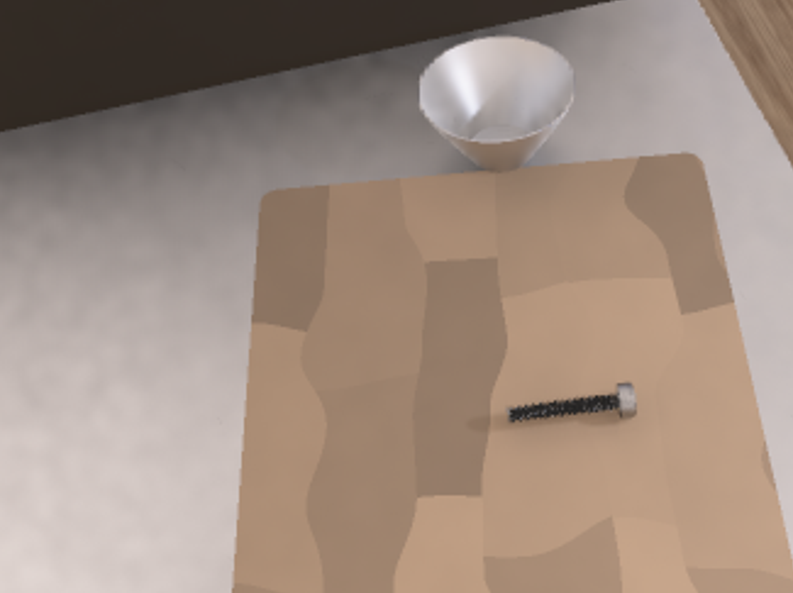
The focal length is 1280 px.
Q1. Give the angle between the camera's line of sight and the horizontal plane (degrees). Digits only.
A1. 49

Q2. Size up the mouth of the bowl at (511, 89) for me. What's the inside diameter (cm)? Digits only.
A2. 9.2

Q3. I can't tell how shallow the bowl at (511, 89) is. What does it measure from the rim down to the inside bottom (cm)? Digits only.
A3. 4.8

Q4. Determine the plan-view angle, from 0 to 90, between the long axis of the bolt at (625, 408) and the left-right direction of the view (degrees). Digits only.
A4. 3

